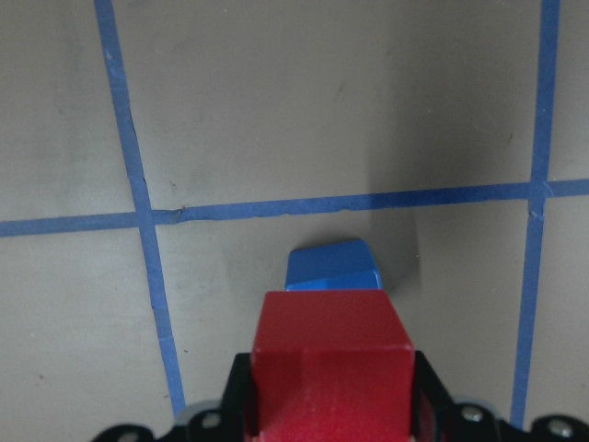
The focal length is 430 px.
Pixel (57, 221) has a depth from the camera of 26.5 cm.
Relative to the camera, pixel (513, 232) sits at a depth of 26.3 cm.
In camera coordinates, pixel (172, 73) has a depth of 24.0 cm.
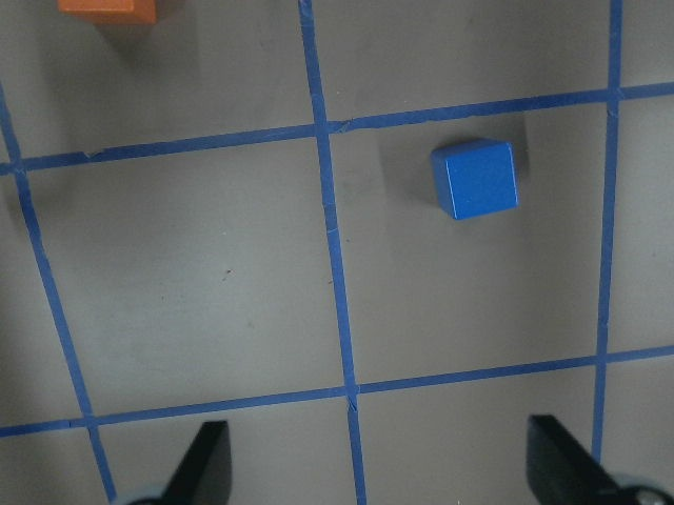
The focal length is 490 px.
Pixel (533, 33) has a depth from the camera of 38.0 cm.
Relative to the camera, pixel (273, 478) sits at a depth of 48.3 cm.
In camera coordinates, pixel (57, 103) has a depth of 37.9 cm.
